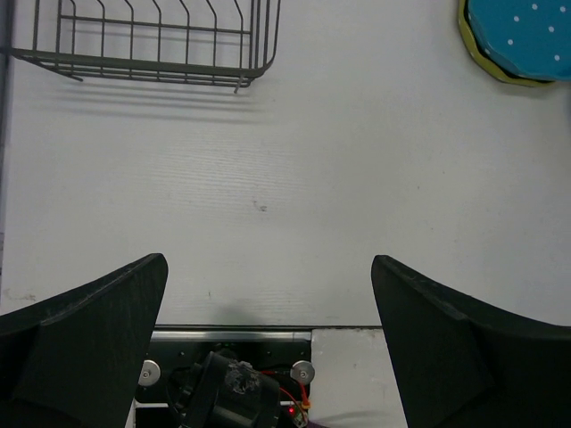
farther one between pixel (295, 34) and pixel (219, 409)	pixel (295, 34)
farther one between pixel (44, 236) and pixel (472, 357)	pixel (44, 236)
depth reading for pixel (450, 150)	17.1 inches
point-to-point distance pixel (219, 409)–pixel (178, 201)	8.9 inches
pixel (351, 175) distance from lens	16.6 inches
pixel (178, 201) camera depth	15.8 inches
